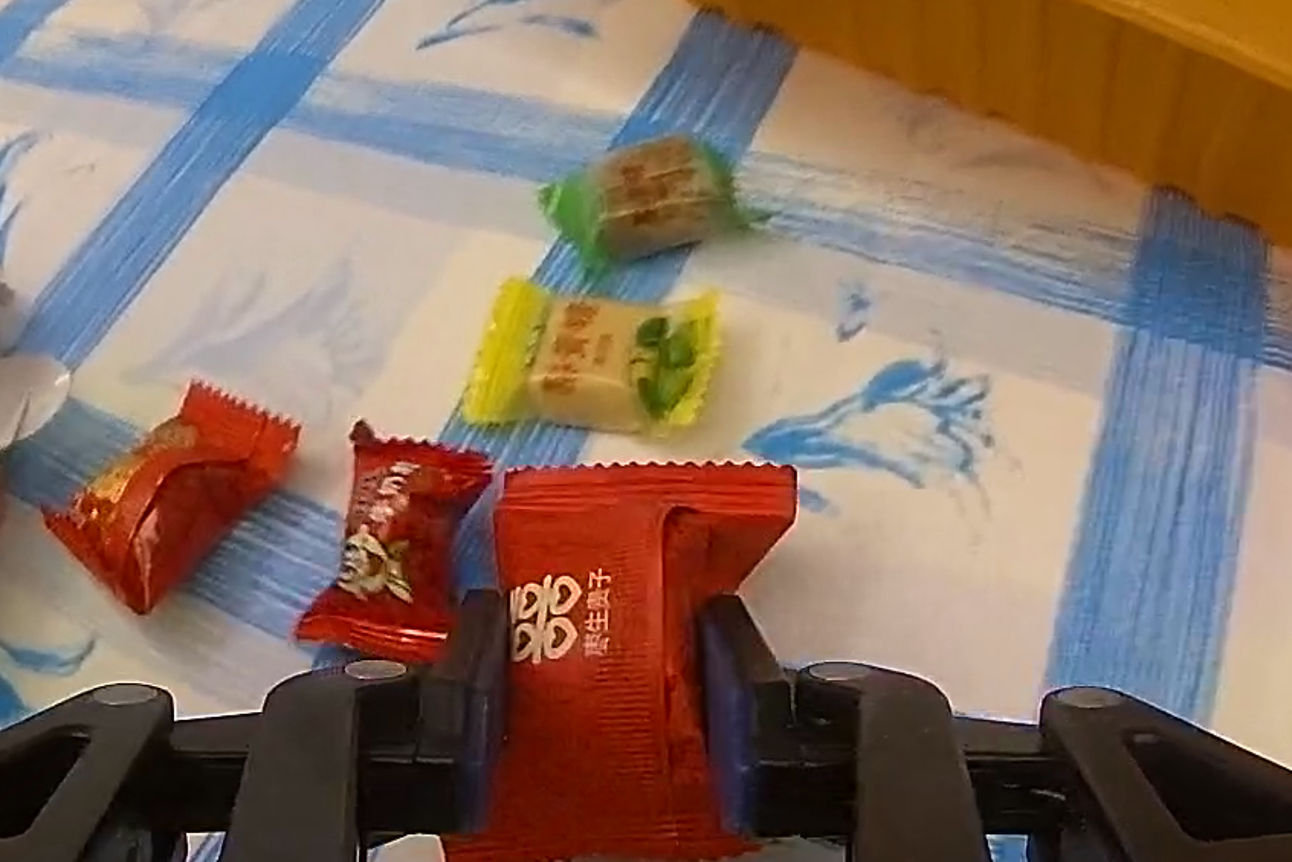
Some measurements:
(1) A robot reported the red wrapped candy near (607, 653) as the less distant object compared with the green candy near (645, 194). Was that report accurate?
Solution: yes
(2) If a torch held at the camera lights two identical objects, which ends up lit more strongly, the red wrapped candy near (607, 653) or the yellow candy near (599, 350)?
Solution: the red wrapped candy
